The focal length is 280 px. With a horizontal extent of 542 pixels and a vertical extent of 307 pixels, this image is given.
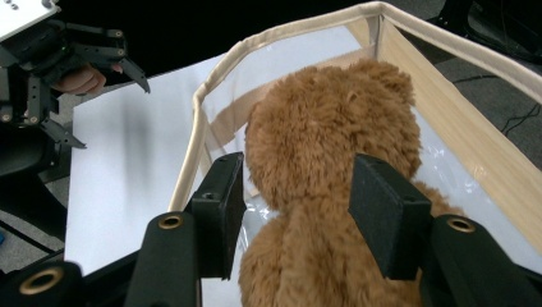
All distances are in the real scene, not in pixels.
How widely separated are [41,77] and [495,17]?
1812 millimetres

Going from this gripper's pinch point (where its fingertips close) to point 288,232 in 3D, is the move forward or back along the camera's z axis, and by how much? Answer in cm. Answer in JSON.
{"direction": "forward", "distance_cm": 6.8}

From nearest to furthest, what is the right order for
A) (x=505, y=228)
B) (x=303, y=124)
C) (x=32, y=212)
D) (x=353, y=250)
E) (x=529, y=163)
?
(x=353, y=250)
(x=303, y=124)
(x=505, y=228)
(x=529, y=163)
(x=32, y=212)

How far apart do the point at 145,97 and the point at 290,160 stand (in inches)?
15.16

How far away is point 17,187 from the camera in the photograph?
0.438m

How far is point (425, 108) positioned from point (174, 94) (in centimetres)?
39.2

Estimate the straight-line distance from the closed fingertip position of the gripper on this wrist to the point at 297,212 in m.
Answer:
0.072

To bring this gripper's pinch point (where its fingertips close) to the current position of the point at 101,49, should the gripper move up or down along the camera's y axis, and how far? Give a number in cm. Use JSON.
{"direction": "up", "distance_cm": 12.2}

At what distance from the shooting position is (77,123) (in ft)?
1.521

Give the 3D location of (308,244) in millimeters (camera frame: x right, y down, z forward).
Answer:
(22, 53, 162)

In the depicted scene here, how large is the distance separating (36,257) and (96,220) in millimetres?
993

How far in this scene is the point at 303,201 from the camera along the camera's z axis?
17.8 cm

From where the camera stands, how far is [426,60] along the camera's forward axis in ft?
1.478

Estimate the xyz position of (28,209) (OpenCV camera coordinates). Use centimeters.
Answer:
(-42.4, 9.8, 48.3)

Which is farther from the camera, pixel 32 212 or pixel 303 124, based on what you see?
pixel 32 212

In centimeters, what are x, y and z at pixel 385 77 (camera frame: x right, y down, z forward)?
(8.4, -5.6, 20.4)

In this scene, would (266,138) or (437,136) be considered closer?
(266,138)

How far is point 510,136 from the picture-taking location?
1.117 meters

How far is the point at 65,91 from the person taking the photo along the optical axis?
0.335 m

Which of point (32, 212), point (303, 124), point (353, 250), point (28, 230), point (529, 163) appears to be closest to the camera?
point (353, 250)

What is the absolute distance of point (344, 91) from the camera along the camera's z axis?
182 mm

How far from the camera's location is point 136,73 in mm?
314

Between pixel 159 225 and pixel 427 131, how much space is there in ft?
1.278

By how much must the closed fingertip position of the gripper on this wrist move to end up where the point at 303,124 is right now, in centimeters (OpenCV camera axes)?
(1.2, -2.5, 6.6)

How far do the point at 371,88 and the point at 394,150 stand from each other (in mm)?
46

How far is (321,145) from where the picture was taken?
0.171 meters

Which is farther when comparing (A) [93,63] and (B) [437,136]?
(B) [437,136]
